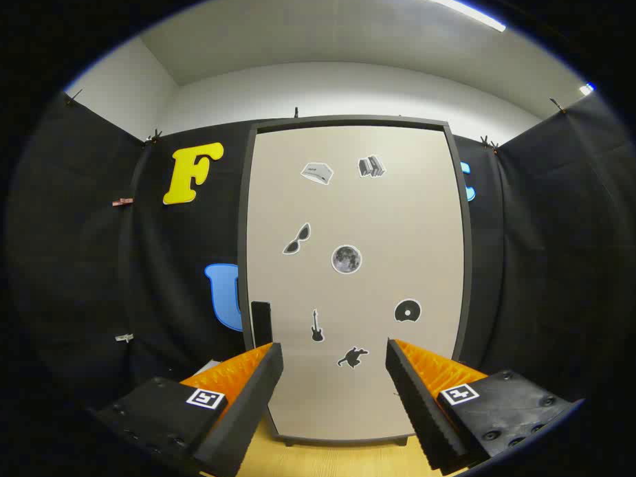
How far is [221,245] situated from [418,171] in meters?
0.772

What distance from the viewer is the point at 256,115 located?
94.0 cm

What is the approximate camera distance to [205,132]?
3.000ft

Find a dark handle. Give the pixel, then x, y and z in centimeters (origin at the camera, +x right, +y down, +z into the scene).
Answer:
[260,323], at (-9.7, 16.0, 34.3)

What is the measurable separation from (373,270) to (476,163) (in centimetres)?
95.5

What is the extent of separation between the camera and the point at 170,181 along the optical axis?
87.4cm

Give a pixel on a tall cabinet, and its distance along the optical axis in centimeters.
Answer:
[355,267], 33.6 centimeters

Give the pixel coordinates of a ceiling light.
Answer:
(465, 9)

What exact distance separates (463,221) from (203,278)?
0.909 m

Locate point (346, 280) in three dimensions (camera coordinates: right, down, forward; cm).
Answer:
(4.4, 7.4, 33.6)

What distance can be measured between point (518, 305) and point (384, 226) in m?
0.903

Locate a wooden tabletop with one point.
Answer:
(327, 463)

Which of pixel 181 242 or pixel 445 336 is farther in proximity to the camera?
pixel 181 242

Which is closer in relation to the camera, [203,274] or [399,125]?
[399,125]

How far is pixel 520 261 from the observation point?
0.685 meters

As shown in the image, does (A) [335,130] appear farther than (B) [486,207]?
No

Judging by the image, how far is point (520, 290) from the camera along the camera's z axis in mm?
661

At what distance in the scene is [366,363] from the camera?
317 millimetres

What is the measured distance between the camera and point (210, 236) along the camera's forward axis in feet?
2.797

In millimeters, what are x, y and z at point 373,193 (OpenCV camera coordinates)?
(86, -83, 344)

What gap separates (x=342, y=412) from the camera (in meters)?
0.311
